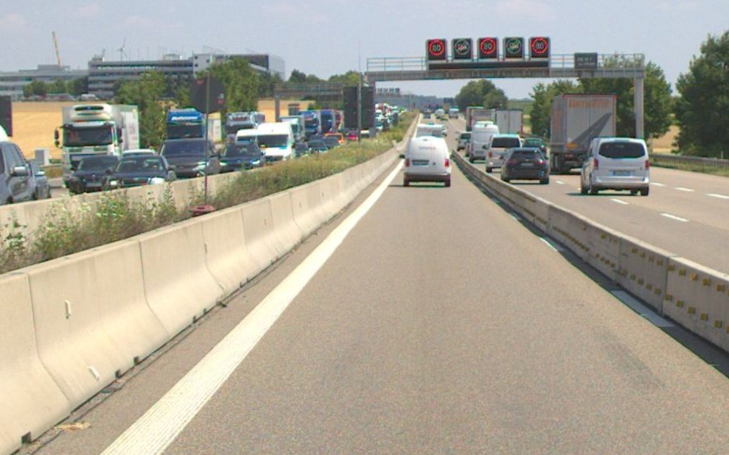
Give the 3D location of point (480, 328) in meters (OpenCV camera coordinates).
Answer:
(0.99, 0.85, 23.64)

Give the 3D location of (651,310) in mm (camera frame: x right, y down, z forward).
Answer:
(2699, 773, 26089)

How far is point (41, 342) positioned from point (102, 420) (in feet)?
2.25

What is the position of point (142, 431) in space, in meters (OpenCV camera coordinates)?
(-1.19, 1.08, 14.94)

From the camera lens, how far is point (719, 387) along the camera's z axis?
58.3ft

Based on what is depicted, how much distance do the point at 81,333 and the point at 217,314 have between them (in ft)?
24.5

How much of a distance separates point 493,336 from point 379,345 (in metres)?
1.39

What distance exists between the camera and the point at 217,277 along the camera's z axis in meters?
25.7

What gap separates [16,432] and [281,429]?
1.98 m

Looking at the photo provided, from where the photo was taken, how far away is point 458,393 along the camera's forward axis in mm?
17446

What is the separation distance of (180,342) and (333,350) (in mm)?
1155

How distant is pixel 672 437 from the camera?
48.5 ft

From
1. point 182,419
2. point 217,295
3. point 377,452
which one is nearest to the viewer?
point 377,452

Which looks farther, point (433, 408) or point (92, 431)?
point (433, 408)

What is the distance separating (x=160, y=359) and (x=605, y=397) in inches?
142

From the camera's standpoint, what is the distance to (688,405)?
16605 mm

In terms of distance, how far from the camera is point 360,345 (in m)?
21.6

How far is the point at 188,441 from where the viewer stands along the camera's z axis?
570 inches

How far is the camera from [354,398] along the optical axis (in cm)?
1699

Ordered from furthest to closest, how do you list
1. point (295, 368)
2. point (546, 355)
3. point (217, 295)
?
1. point (217, 295)
2. point (546, 355)
3. point (295, 368)

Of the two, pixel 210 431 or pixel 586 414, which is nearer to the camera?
pixel 210 431

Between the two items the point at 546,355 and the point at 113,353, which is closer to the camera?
the point at 113,353

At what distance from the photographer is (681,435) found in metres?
14.8
